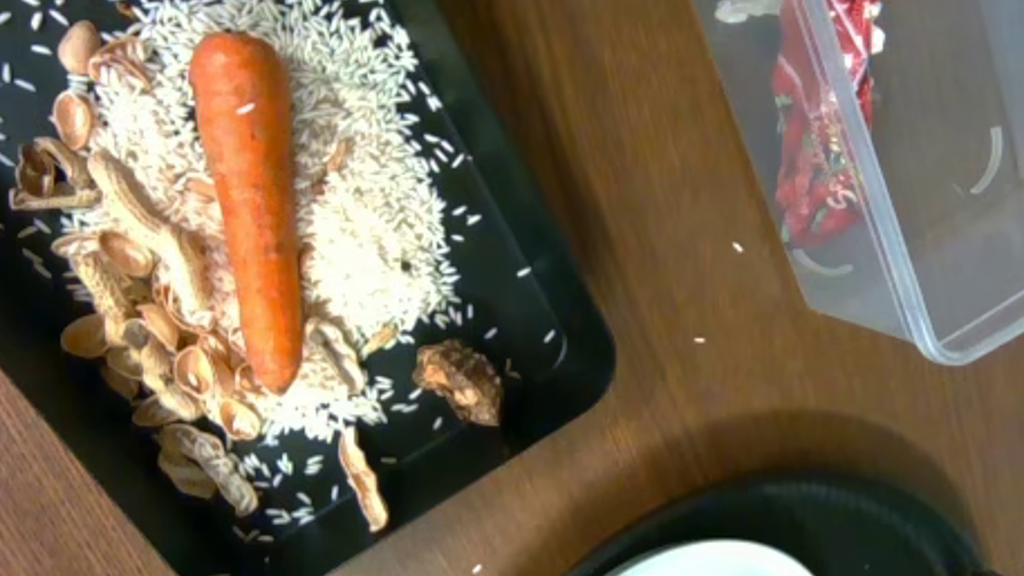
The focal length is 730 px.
Relative to the brown chunk at (458, 375), the red snack wrapper at (816, 189) is, in the camera's directions, 15.2 cm to the right, 7.9 cm up and 0.4 cm forward.
Moving the red snack wrapper at (816, 189) over to the carrot at (238, 72) requires a horizontal shift in the frame to the left.
The carrot at (238, 72) is the target; the vertical direction the red snack wrapper at (816, 189) needs to travel in the image is up.
